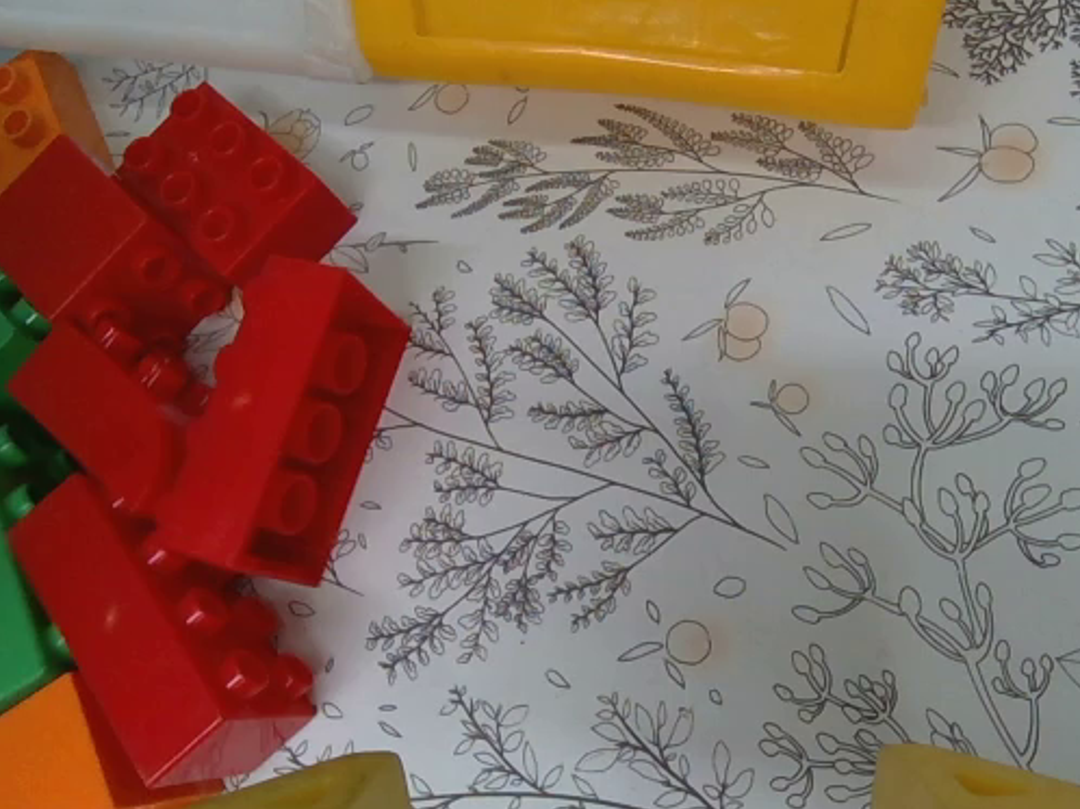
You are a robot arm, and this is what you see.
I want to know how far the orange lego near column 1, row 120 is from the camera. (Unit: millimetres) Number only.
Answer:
218
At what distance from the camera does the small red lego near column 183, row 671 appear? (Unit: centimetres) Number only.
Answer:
15.5
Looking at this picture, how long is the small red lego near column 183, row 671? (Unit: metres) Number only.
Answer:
0.069
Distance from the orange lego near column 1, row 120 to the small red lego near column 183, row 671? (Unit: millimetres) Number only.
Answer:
164
